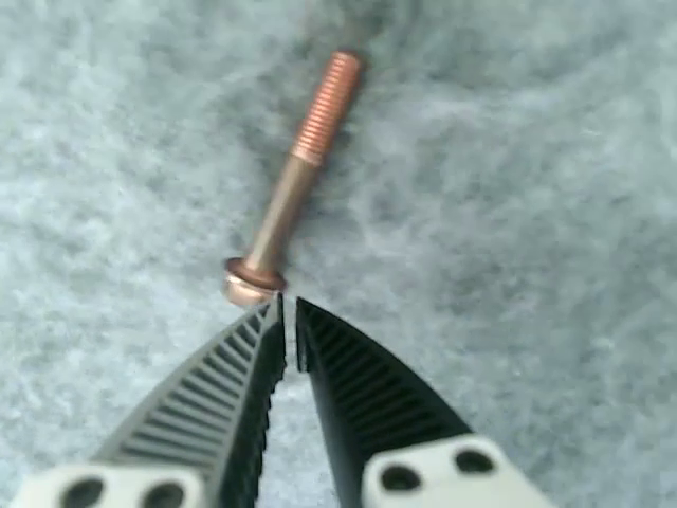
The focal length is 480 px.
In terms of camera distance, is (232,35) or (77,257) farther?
(77,257)

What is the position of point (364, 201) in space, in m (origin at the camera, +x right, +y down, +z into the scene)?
(0.008, -0.016, 0.141)

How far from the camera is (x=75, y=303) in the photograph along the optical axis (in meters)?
0.155

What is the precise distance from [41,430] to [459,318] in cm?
15.2

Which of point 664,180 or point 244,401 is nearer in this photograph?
point 244,401

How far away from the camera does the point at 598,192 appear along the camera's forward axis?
13.7 centimetres

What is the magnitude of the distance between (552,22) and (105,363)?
0.556 feet

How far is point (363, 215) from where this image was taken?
0.142 m

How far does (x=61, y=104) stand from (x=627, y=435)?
0.677 ft

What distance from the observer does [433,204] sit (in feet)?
0.460

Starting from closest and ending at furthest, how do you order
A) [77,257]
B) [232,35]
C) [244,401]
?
[244,401]
[232,35]
[77,257]

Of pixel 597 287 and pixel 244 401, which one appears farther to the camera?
pixel 597 287

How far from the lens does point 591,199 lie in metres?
0.138

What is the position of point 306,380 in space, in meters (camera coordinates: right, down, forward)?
(-0.010, 0.042, 0.160)

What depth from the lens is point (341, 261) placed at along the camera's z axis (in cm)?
14.7

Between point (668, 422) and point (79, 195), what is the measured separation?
7.97 inches

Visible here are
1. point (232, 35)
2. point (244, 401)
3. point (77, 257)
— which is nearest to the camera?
point (244, 401)

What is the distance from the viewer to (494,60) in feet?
0.420

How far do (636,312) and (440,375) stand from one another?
63 millimetres

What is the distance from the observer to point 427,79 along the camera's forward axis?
0.427 ft

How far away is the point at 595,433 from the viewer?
0.530ft

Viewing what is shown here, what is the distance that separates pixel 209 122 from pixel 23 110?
0.178ft

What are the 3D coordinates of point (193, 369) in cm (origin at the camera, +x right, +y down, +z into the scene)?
(-2.9, 2.3, 9.7)
